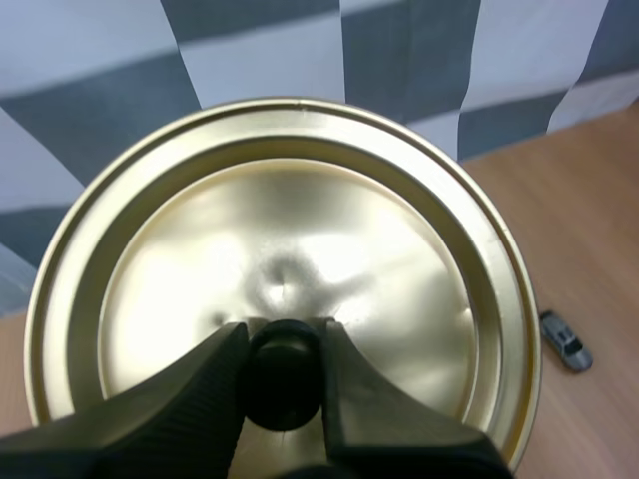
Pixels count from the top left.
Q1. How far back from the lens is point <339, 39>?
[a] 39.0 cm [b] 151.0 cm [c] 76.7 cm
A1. [a]

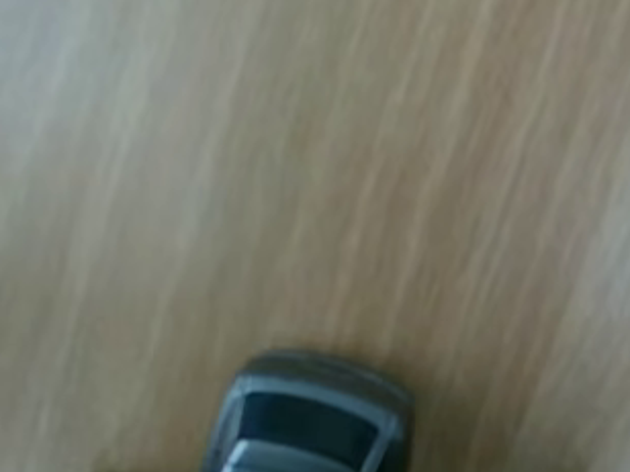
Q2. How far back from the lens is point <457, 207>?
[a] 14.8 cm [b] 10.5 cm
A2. [b]

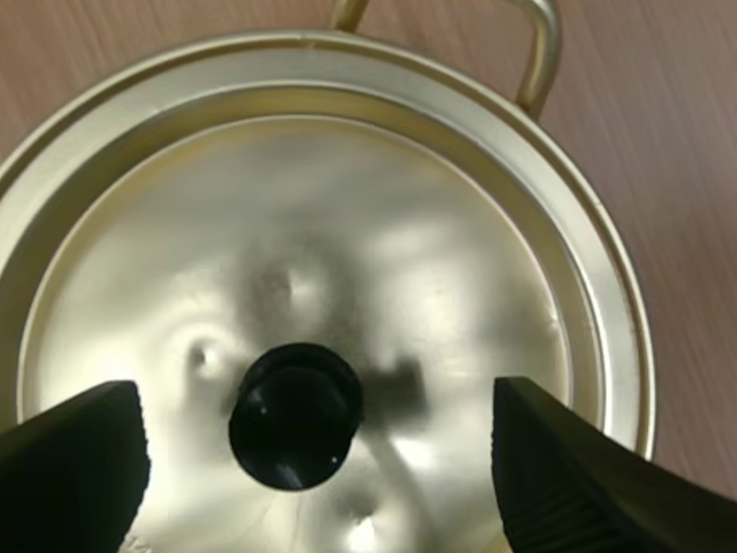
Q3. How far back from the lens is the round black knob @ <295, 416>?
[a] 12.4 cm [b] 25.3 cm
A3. [a]

